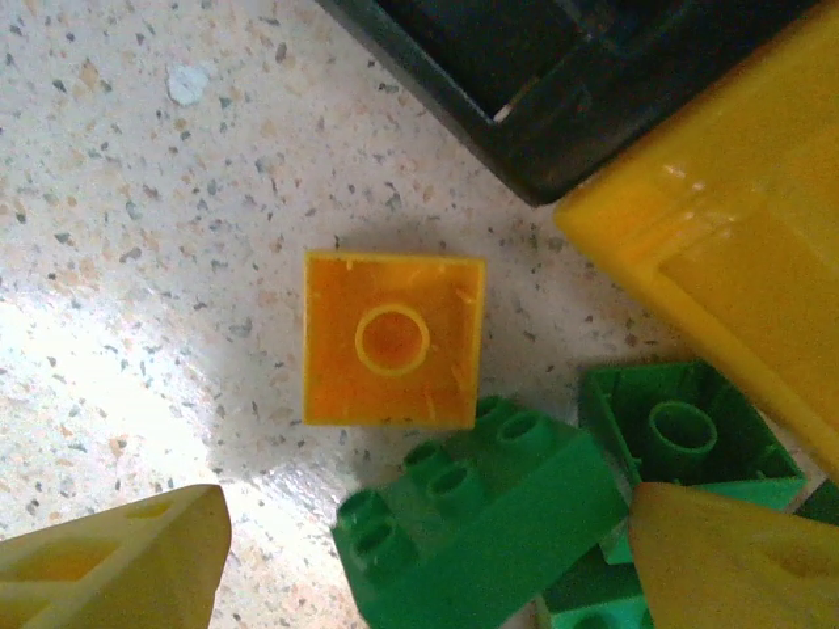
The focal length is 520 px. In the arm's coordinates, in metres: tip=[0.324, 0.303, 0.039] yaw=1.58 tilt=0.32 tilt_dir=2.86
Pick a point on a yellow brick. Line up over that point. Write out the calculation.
Yellow brick: pixel (395, 341)
Where the gripper would land: (429, 510)
Offset right in the picture ~ -0.005 m
Offset up in the picture ~ 0.030 m
Picture right, in the arm's axes = (cos(yaw), sin(yaw)) = (cos(1.58), sin(1.58)) = (-0.009, 1.000)
Picture up, in the arm's axes = (-sin(yaw), cos(yaw)) = (-1.000, -0.009)
Move = offset right * picture right + offset up * picture up = -0.005 * (-0.009, 1.000) + 0.030 * (-1.000, -0.009) = (-0.030, -0.005) m
Goal = tip + move = (0.324, 0.303) + (-0.030, -0.005) = (0.294, 0.298) m
Distance to move = sqrt((-0.030)**2 + (-0.005)**2) = 0.030 m
Lined up before moving (within 0.02 m)? 0.030 >= 0.02, so no
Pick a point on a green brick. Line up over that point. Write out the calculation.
Green brick: pixel (479, 503)
Where the gripper would land: (429, 510)
Offset right in the picture ~ 0.008 m
Offset up in the picture ~ 0.004 m
Picture right, in the arm's axes = (cos(yaw), sin(yaw)) = (cos(1.58), sin(1.58)) = (-0.009, 1.000)
Picture up, in the arm's axes = (-sin(yaw), cos(yaw)) = (-1.000, -0.009)
Move = offset right * picture right + offset up * picture up = 0.008 * (-0.009, 1.000) + 0.004 * (-1.000, -0.009) = (-0.004, 0.008) m
Goal = tip + move = (0.324, 0.303) + (-0.004, 0.008) = (0.320, 0.311) m
Distance to move = sqrt((-0.004)**2 + 0.008**2) = 0.009 m
Lined up before moving (within 0.02 m)? 0.009 < 0.02, so yes
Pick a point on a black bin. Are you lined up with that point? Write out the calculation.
Black bin: pixel (590, 92)
Where the gripper would land: (429, 510)
Offset right in the picture ~ 0.020 m
Offset up in the picture ~ 0.066 m
Picture right, in the arm's axes = (cos(yaw), sin(yaw)) = (cos(1.58), sin(1.58)) = (-0.009, 1.000)
Picture up, in the arm's axes = (-sin(yaw), cos(yaw)) = (-1.000, -0.009)
Move = offset right * picture right + offset up * picture up = 0.020 * (-0.009, 1.000) + 0.066 * (-1.000, -0.009) = (-0.066, 0.019) m
Goal = tip + move = (0.324, 0.303) + (-0.066, 0.019) = (0.258, 0.322) m
Distance to move = sqrt((-0.066)**2 + 0.019**2) = 0.069 m
Lined up (within 0.02 m)? 0.069 >= 0.02, so no
